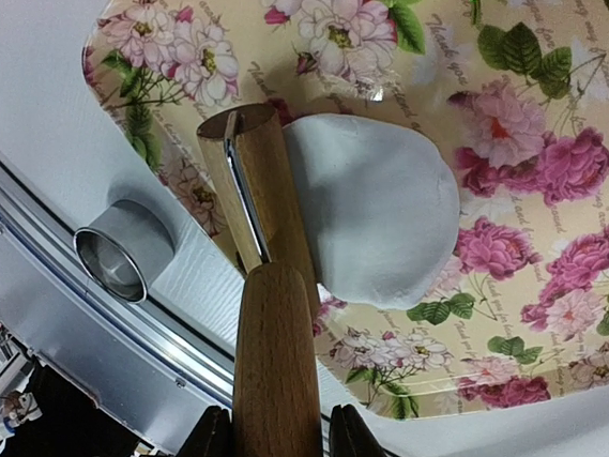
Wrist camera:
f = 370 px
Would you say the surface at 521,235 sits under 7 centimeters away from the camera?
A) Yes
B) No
B) No
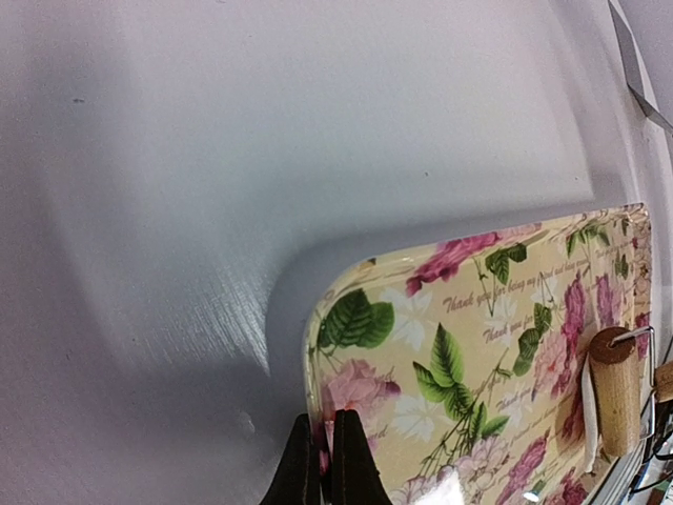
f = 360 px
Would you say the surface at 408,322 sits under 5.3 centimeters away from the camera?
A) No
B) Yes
A) No
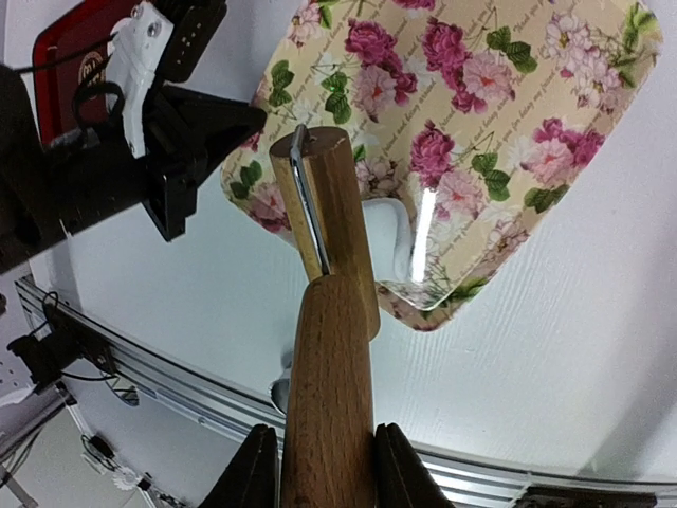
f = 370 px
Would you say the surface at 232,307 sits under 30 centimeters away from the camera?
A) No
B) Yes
A) No
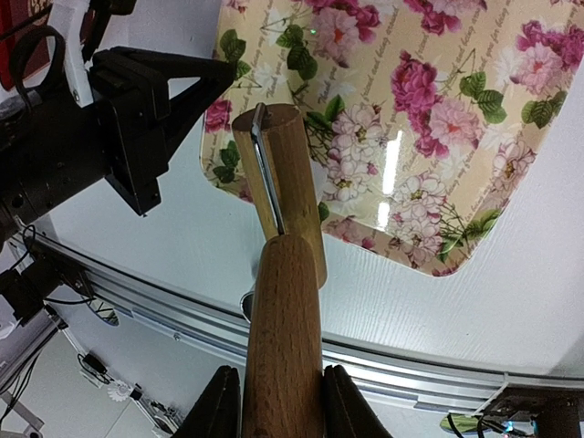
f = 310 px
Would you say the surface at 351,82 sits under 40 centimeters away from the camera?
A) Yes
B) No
A) Yes
